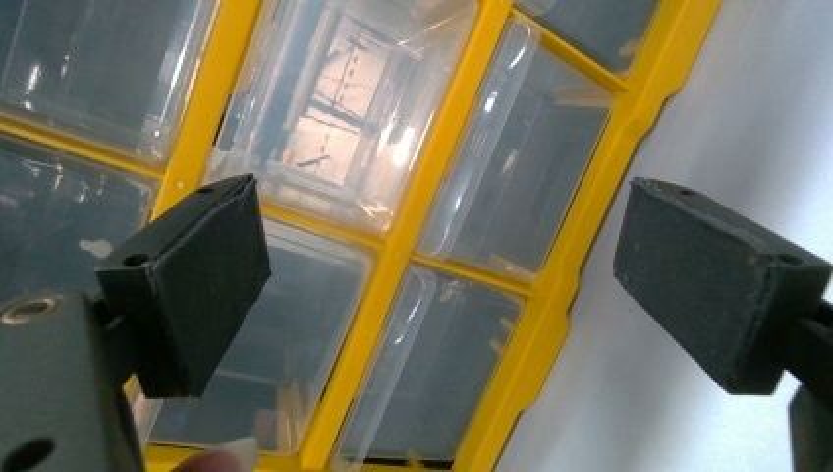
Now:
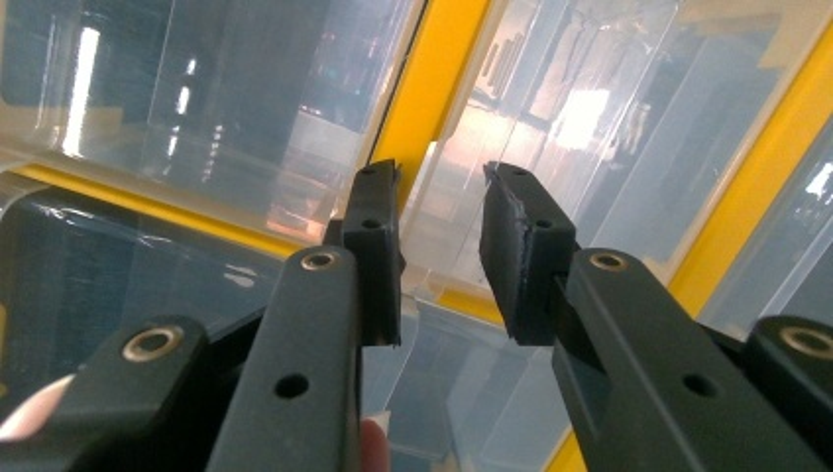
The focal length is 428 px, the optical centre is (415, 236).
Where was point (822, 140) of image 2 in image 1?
[475, 103]
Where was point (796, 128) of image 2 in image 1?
[458, 95]
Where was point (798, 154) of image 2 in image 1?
[462, 110]
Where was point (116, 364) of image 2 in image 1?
on the gripper
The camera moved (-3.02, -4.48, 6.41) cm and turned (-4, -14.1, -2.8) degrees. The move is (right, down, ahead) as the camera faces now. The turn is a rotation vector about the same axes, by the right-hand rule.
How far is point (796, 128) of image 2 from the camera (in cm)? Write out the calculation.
Same point in image 1: (458, 95)
Lens distortion: small
With the camera's turn undone = (458, 95) rotated by (4, 14.1, 2.8) degrees = (581, 56)
Parallax in x = 581 - 796 = -215 px
Pixels from centre = 581 - 415 = 166 px
Depth = (focal length * move right - pixels from centre * move ahead) / parallax = (428 * (-3.02) - 166 * 6.41) / (-215) = (-1292.56 - 1064.06) / (-215) = -2356.62 / (-215) = 11.0 cm
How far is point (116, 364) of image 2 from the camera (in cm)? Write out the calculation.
Same point in image 1: it moves with the camera, so can't triangulate
Depth by eye ~ 5.6 cm
